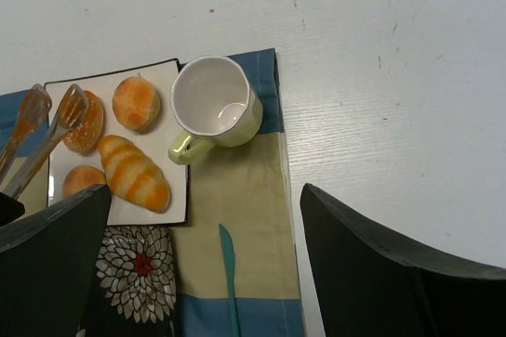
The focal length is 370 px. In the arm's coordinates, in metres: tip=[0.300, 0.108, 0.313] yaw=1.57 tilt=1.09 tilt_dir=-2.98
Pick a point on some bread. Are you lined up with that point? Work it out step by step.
Bread: at (138, 181)
Going straight down, the gripper lands at: (292, 211)
Offset right in the image ≈ -0.178 m
Offset up in the image ≈ 0.036 m
Image right, in the arm's axes = (cos(yaw), sin(yaw)) = (cos(1.57), sin(1.57)) = (0.001, 1.000)
Image up, in the arm's axes = (-sin(yaw), cos(yaw)) = (-1.000, 0.001)
Move = offset right · image right + offset up · image up = -0.178 · (0.001, 1.000) + 0.036 · (-1.000, 0.001) = (-0.036, -0.178) m
New position = tip + move = (0.300, 0.108) + (-0.036, -0.178) = (0.264, -0.070) m
Length of the move = √((-0.036)² + (-0.178)²) = 0.182 m
Lined up (within 0.02 m)? 0.182 ≥ 0.02, so no
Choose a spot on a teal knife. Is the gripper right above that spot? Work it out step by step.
Teal knife: at (224, 236)
Going straight down, the gripper lands at: (292, 211)
Offset right in the image ≈ -0.081 m
Offset up in the image ≈ -0.029 m
Image right, in the arm's axes = (cos(yaw), sin(yaw)) = (cos(1.57), sin(1.57)) = (0.001, 1.000)
Image up, in the arm's axes = (-sin(yaw), cos(yaw)) = (-1.000, 0.001)
Move = offset right · image right + offset up · image up = -0.081 · (0.001, 1.000) + (-0.029) · (-1.000, 0.001) = (0.029, -0.081) m
New position = tip + move = (0.300, 0.108) + (0.029, -0.081) = (0.329, 0.027) m
Length of the move = √(0.029² + (-0.081)²) = 0.086 m
Lined up (within 0.02 m)? 0.086 ≥ 0.02, so no
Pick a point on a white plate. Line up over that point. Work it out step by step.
White plate: at (154, 143)
Going straight down, the gripper lands at: (292, 211)
Offset right in the image ≈ -0.174 m
Offset up in the image ≈ 0.089 m
Image right, in the arm's axes = (cos(yaw), sin(yaw)) = (cos(1.57), sin(1.57)) = (0.001, 1.000)
Image up, in the arm's axes = (-sin(yaw), cos(yaw)) = (-1.000, 0.001)
Move = offset right · image right + offset up · image up = -0.174 · (0.001, 1.000) + 0.089 · (-1.000, 0.001) = (-0.089, -0.174) m
New position = tip + move = (0.300, 0.108) + (-0.089, -0.174) = (0.211, -0.066) m
Length of the move = √((-0.089)² + (-0.174)²) = 0.195 m
Lined up already (within 0.02 m)? 0.195 ≥ 0.02, so no
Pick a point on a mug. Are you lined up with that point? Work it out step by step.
Mug: at (216, 106)
Going straight down, the gripper lands at: (292, 211)
Offset right in the image ≈ -0.083 m
Offset up in the image ≈ 0.125 m
Image right, in the arm's axes = (cos(yaw), sin(yaw)) = (cos(1.57), sin(1.57)) = (0.001, 1.000)
Image up, in the arm's axes = (-sin(yaw), cos(yaw)) = (-1.000, 0.001)
Move = offset right · image right + offset up · image up = -0.083 · (0.001, 1.000) + 0.125 · (-1.000, 0.001) = (-0.125, -0.083) m
New position = tip + move = (0.300, 0.108) + (-0.125, -0.083) = (0.175, 0.025) m
Length of the move = √((-0.125)² + (-0.083)²) = 0.150 m
Lined up (within 0.02 m)? 0.150 ≥ 0.02, so no
